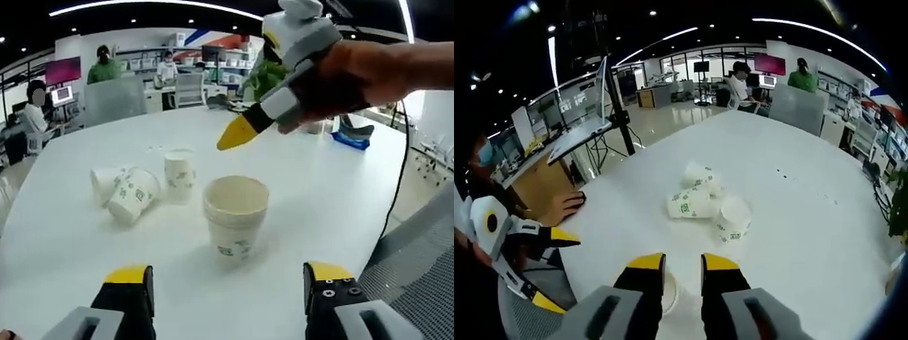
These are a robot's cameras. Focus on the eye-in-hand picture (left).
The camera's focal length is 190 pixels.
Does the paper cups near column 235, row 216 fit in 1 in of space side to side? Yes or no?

No.

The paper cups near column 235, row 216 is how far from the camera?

~19.1 cm.

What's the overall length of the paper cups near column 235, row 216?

~10.0 cm.

